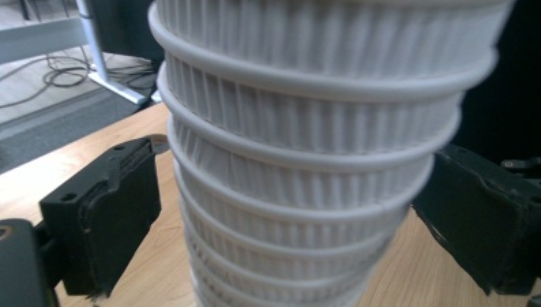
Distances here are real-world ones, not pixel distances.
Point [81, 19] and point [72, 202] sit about 1.87 metres from each other.
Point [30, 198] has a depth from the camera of 0.31 metres.
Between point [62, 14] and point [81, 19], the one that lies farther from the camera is point [62, 14].
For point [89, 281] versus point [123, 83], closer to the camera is point [89, 281].
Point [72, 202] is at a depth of 0.06 metres.
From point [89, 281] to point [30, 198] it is 0.33 metres.
